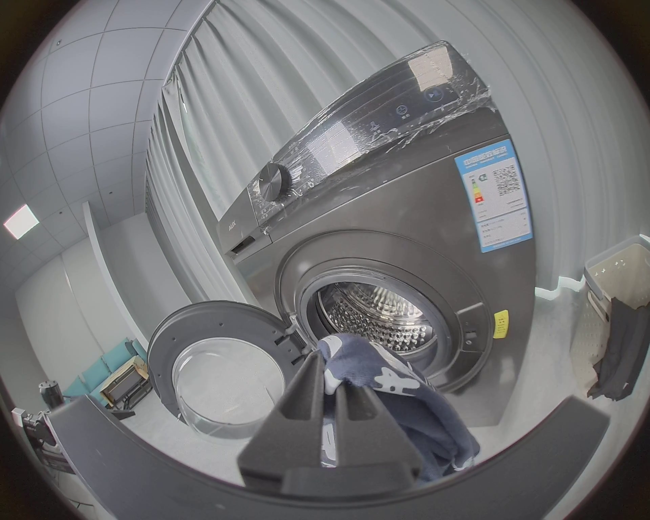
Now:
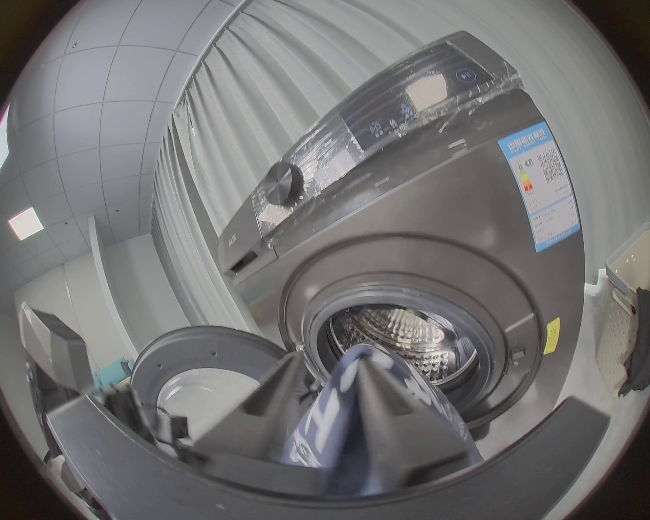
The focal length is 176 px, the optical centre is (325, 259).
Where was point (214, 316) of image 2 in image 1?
[213, 290]
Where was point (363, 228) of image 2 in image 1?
[339, 223]
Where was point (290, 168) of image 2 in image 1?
[280, 169]
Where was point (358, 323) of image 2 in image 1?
[346, 296]
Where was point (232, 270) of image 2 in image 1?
[232, 251]
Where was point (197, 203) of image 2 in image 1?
[193, 181]
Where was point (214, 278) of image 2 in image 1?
[214, 257]
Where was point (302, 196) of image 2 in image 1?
[290, 194]
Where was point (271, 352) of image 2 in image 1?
[270, 322]
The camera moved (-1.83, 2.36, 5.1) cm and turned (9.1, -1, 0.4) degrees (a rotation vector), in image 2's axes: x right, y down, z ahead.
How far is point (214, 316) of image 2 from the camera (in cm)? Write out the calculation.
Match in image 1: (213, 290)
Lens distortion: too large to triangulate
Depth by eye ≈ 159.7 cm
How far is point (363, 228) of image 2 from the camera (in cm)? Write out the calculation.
Match in image 1: (339, 223)
Lens distortion: small
Corrected for the turn = (339, 223) rotated by (-9.1, 1, -0.4) degrees = (342, 251)
Shift in y = 251 - 228 = 23 px
Pixels from centre = 251 - 259 = -8 px
Depth = (focal length × move down - pixels from centre × move ahead) / shift = (176 × 2.36 - (-8) × 5.1) / 23 = (415.36 - (-40.8)) / 23 = 456.16 / 23 = 19.8 cm
